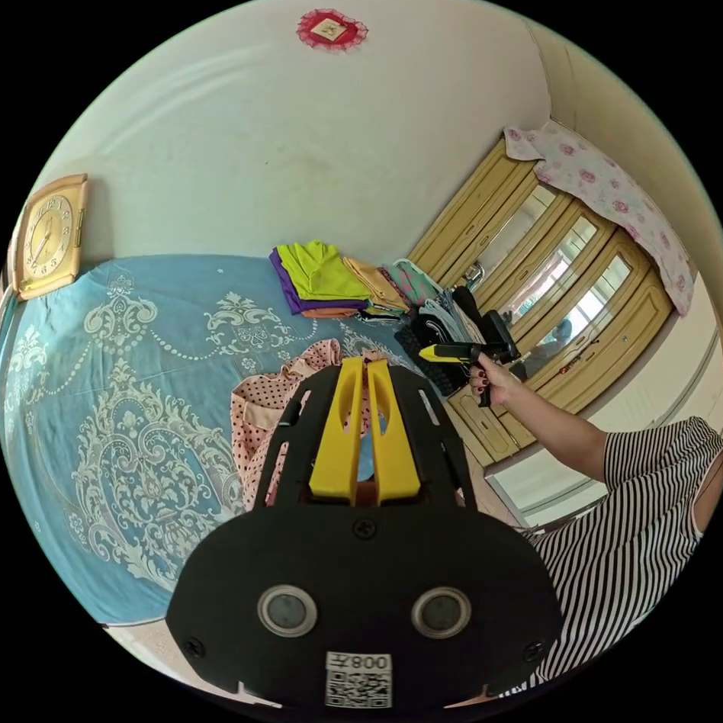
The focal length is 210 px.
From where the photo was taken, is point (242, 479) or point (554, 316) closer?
point (242, 479)

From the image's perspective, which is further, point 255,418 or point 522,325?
point 522,325

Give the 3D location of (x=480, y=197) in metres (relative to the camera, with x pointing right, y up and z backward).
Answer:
(0.966, 1.361, -1.296)

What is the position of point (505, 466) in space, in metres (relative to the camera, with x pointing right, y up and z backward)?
(1.395, -1.009, -1.633)

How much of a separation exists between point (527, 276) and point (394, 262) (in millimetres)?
1117

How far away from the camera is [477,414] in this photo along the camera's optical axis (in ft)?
5.657

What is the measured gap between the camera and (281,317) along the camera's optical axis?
73.8 cm

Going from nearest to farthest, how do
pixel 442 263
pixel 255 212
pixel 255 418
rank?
1. pixel 255 418
2. pixel 255 212
3. pixel 442 263

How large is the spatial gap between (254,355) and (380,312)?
713 millimetres

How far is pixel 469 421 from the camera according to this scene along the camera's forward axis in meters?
1.788

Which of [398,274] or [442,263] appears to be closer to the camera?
[398,274]

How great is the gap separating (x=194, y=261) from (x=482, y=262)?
1889mm

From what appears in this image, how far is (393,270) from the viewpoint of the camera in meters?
1.352

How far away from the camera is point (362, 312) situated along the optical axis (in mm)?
1046

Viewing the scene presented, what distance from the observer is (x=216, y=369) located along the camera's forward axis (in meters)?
0.476

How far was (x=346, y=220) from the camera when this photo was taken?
1.109 m

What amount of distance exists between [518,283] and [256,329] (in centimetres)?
173.6

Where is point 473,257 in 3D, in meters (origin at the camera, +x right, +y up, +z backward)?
(0.893, 0.845, -1.468)

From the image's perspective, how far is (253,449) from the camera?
39.7cm

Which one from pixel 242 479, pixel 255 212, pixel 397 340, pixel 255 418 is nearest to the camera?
pixel 242 479

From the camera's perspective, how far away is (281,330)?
697mm

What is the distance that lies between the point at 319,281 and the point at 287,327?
0.796 ft

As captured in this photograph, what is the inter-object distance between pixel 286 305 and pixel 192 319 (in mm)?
362
